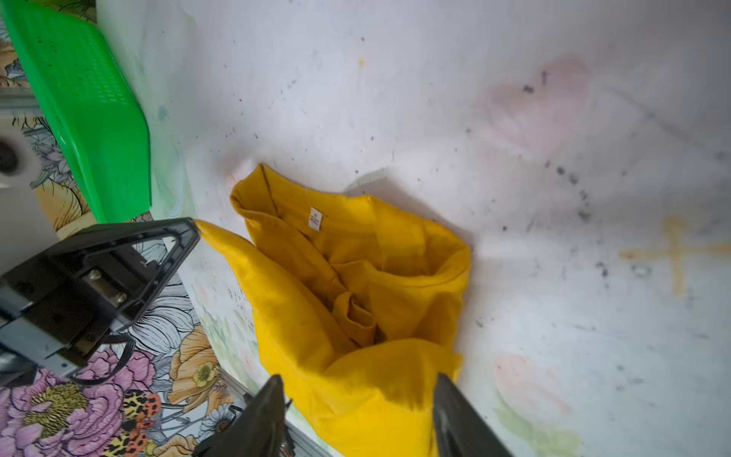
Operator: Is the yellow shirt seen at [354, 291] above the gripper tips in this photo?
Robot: Yes.
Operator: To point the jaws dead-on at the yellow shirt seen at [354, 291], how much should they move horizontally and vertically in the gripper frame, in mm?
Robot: Left 1 mm; down 25 mm.
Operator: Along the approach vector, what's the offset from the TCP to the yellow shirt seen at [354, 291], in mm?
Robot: 89 mm.
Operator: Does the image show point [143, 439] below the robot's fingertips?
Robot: Yes.
